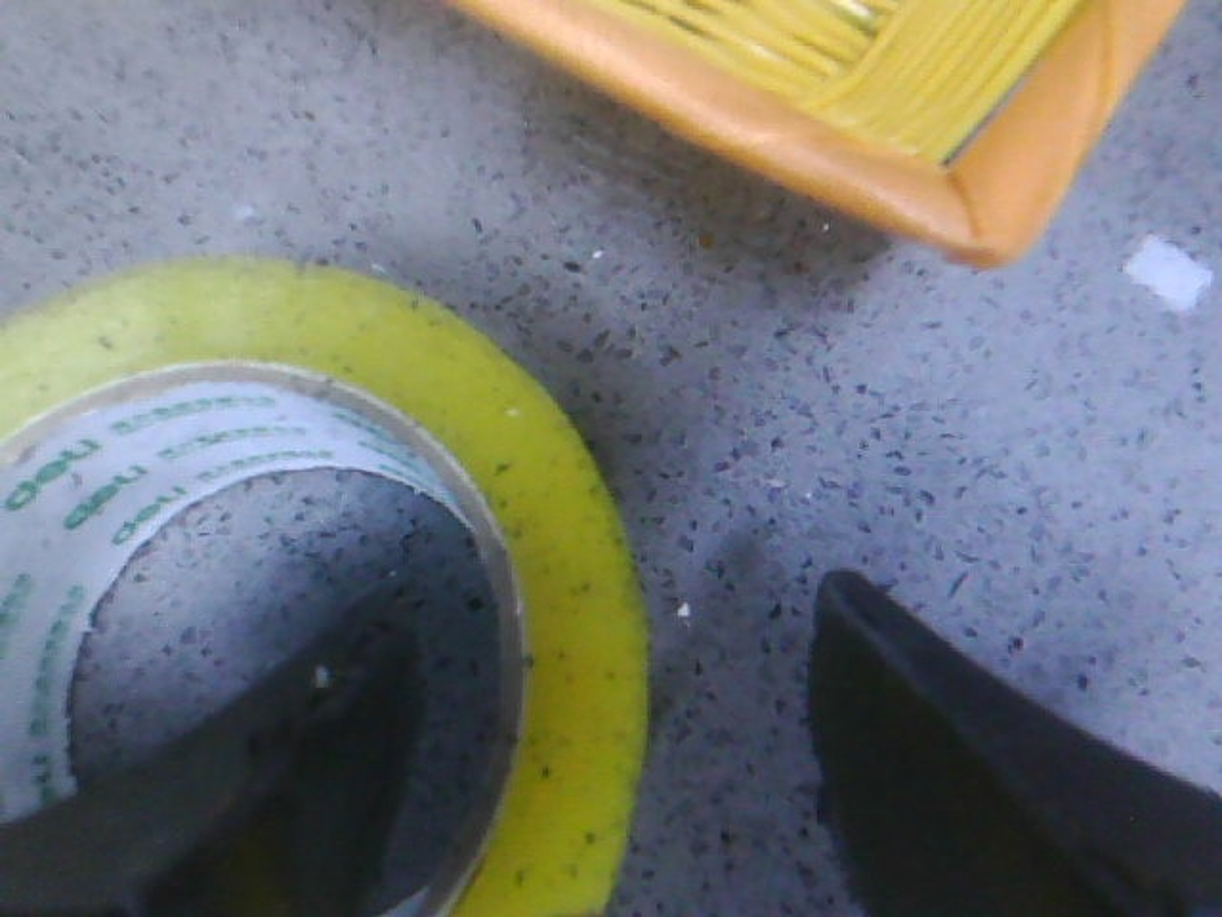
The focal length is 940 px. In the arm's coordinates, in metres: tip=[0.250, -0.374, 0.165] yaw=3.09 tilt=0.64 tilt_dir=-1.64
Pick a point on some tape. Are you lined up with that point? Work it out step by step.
Tape: pixel (197, 377)
Where the gripper would land if it went straight down: (609, 688)
Gap right in the picture ~ -0.056 m
Gap up in the picture ~ 0.038 m
Picture right, in the arm's axes = (cos(yaw), sin(yaw)) = (cos(3.09), sin(3.09)) = (-0.999, 0.052)
Picture up, in the arm's axes = (-sin(yaw), cos(yaw)) = (-0.052, -0.999)
Move = gap right * picture right + gap up * picture up = -0.056 * (-0.999, 0.052) + 0.038 * (-0.052, -0.999) = (0.054, -0.041) m
New position = tip + move = (0.250, -0.374) + (0.054, -0.041) = (0.304, -0.415) m
Distance to move = sqrt(0.054**2 + (-0.041)**2) = 0.068 m
Lined up (within 0.02 m)? 0.068 >= 0.02, so no
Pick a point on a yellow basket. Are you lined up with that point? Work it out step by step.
Yellow basket: pixel (940, 119)
Where the gripper would land if it went straight down: (609, 688)
Gap right in the picture ~ 0.045 m
Gap up in the picture ~ 0.078 m
Picture right, in the arm's axes = (cos(yaw), sin(yaw)) = (cos(3.09), sin(3.09)) = (-0.999, 0.052)
Picture up, in the arm's axes = (-sin(yaw), cos(yaw)) = (-0.052, -0.999)
Move = gap right * picture right + gap up * picture up = 0.045 * (-0.999, 0.052) + 0.078 * (-0.052, -0.999) = (-0.049, -0.076) m
New position = tip + move = (0.250, -0.374) + (-0.049, -0.076) = (0.201, -0.450) m
Distance to move = sqrt((-0.049)**2 + (-0.076)**2) = 0.090 m
Lined up (within 0.02 m)? 0.090 >= 0.02, so no
